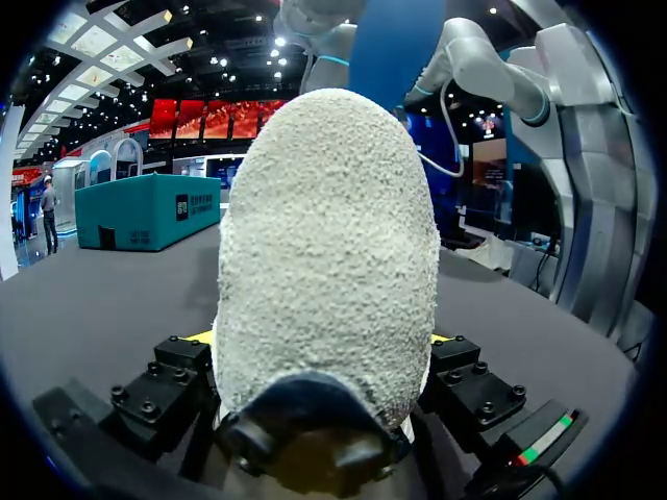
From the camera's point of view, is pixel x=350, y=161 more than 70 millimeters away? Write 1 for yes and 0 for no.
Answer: 0
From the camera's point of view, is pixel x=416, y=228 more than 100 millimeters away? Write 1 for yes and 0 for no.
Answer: 0
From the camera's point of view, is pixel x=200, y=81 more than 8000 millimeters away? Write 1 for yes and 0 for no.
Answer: 0
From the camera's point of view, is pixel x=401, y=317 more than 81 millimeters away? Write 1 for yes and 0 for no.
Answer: 0
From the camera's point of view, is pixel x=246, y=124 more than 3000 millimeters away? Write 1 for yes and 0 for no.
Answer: 1
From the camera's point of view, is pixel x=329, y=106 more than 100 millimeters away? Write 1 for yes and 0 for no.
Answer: 0
